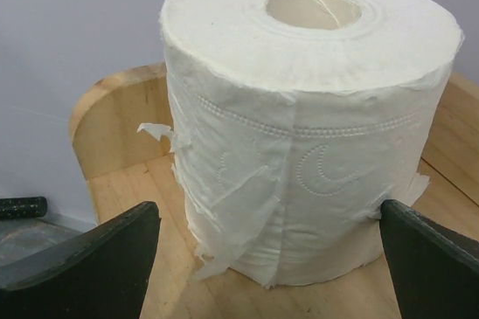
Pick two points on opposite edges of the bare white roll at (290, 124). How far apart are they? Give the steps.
True size ≈ 8.9 cm
Opposite edges: (173, 136), (435, 111)
Size in pixels = √((435 − 173)² + (136 − 111)²) = 263 px
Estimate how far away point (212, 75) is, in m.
0.102
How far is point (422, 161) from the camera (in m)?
0.229
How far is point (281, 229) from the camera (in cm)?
13.5
